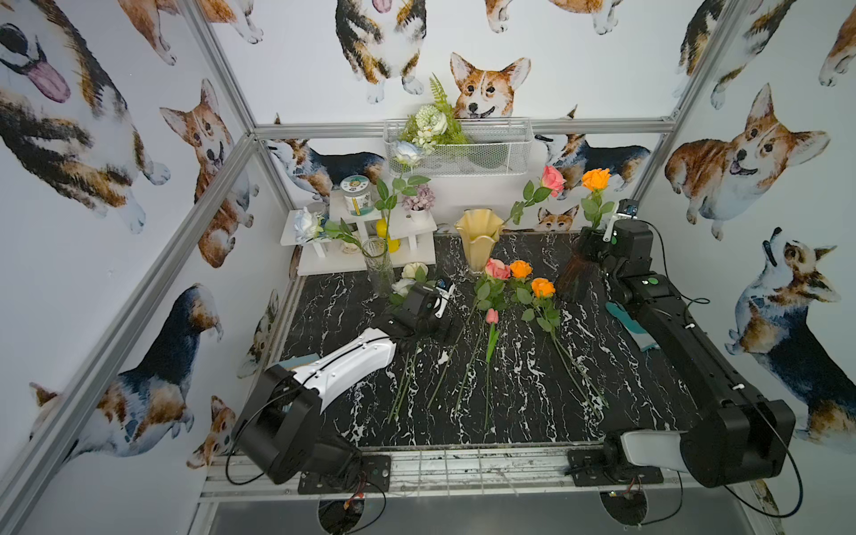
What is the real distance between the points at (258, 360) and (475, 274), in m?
0.700
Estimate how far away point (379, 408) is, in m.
0.849
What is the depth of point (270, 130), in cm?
93.6
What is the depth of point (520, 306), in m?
1.042
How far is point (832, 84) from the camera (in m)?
0.588
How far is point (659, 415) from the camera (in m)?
0.830
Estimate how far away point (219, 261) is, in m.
0.802
